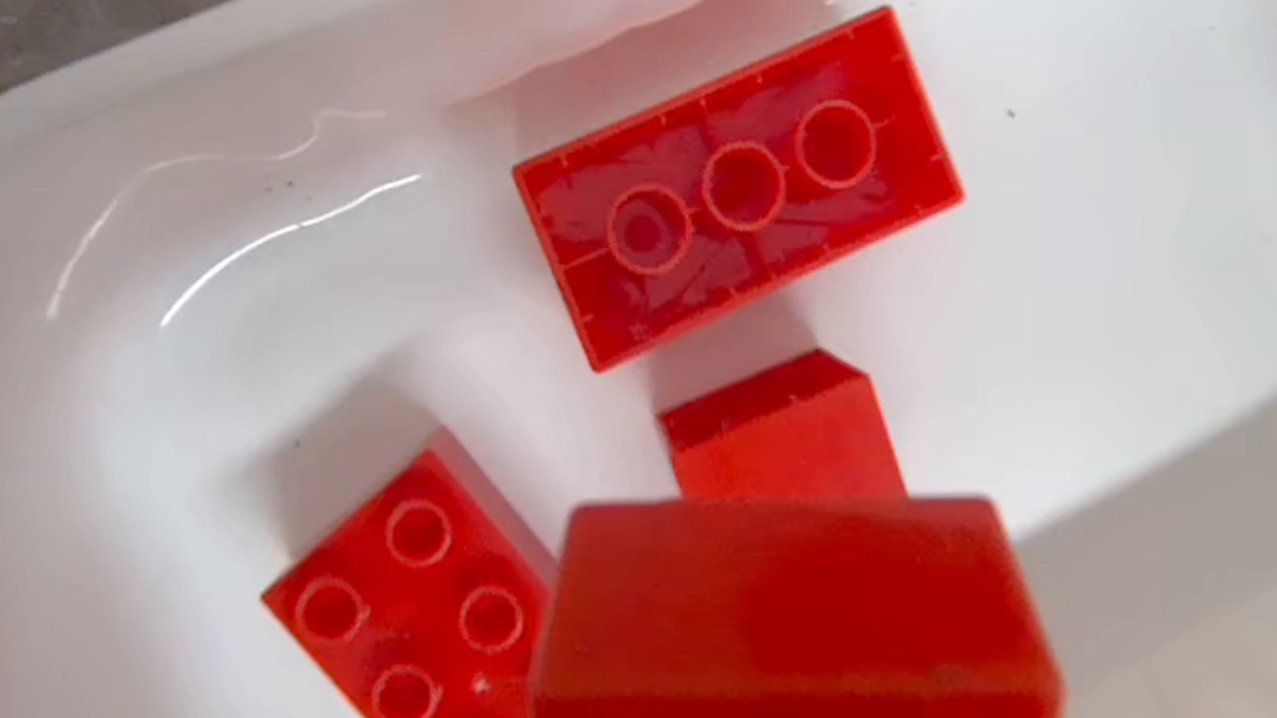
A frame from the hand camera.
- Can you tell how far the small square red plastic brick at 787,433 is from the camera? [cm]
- Roughly 16.5 cm.
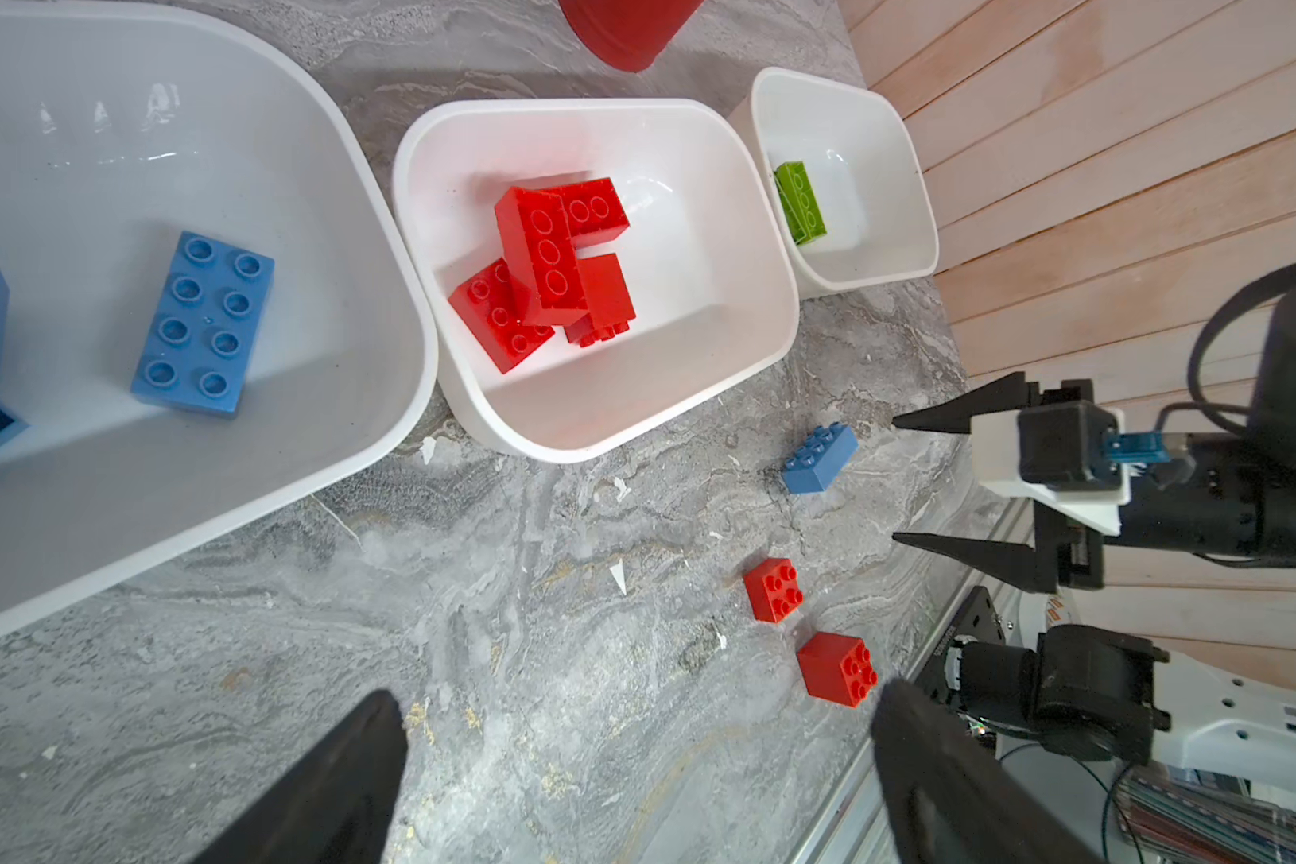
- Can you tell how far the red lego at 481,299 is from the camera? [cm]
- Roughly 27.1 cm.
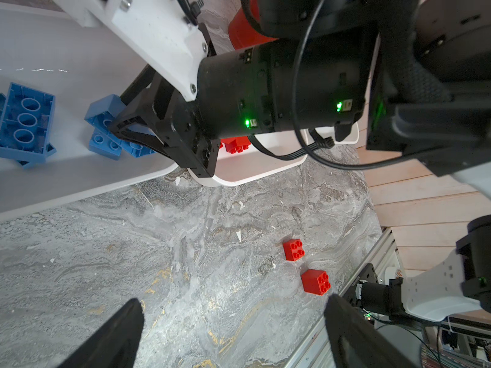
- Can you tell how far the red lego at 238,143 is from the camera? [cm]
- Roughly 33.3 cm.
